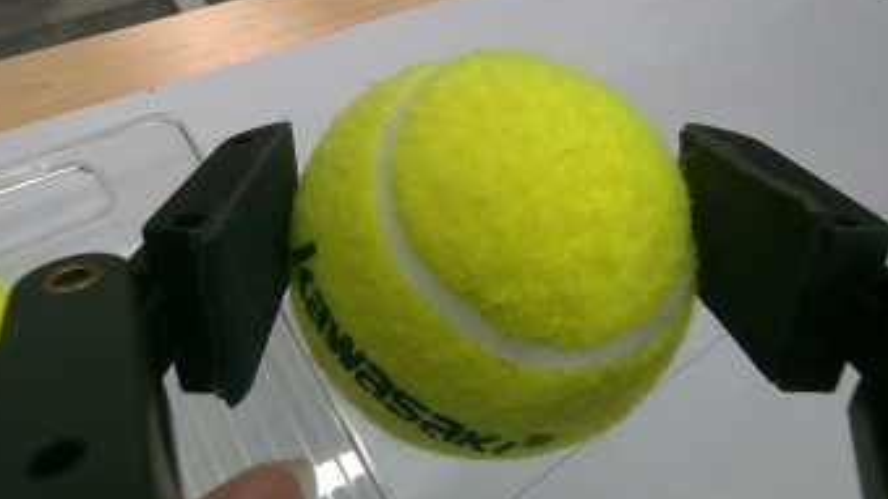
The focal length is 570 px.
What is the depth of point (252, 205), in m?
0.086
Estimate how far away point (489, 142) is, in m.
0.081
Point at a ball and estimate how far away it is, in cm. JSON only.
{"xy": [510, 223], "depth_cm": 7.7}
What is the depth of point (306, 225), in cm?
9.3
